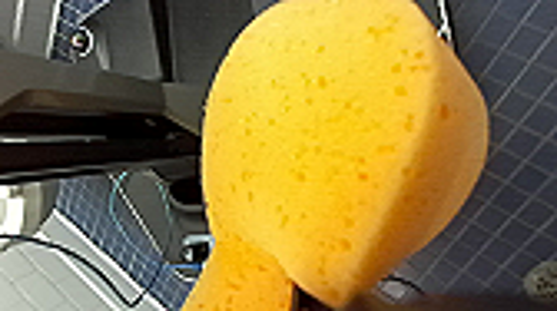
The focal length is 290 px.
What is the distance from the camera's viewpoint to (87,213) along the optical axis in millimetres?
1119

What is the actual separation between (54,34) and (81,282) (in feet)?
2.907

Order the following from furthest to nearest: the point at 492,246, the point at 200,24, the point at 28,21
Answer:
the point at 28,21 > the point at 492,246 > the point at 200,24

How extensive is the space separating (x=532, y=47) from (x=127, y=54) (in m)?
0.735

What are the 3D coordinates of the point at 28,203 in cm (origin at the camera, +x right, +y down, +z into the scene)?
(-46.1, 8.7, 54.7)

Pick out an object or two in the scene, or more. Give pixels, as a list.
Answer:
- orange sponge (339, 140)

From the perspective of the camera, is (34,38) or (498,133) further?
(34,38)

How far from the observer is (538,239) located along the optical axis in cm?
57.4

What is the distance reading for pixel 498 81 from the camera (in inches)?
21.38

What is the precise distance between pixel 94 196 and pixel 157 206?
0.729 m

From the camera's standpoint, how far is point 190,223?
485 millimetres

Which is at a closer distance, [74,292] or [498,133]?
[498,133]

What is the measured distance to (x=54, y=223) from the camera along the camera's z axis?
1156mm

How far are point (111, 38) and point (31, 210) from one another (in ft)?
1.206

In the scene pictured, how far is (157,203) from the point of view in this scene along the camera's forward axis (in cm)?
51.6

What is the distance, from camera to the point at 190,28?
495 mm

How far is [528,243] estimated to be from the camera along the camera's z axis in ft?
1.908

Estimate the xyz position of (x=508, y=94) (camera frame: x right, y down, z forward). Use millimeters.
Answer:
(450, -121, 542)
